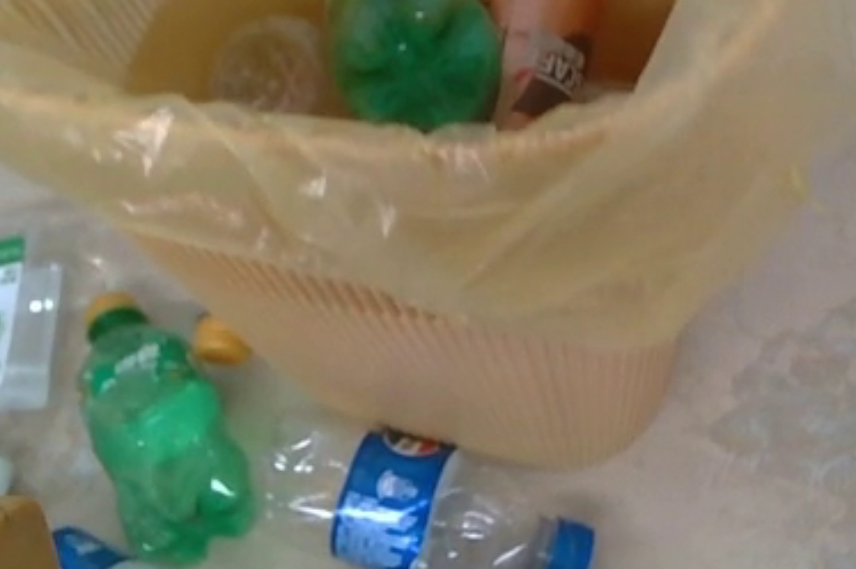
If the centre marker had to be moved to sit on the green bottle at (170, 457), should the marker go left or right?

Left.

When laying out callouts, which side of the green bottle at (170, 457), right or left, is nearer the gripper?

Right.

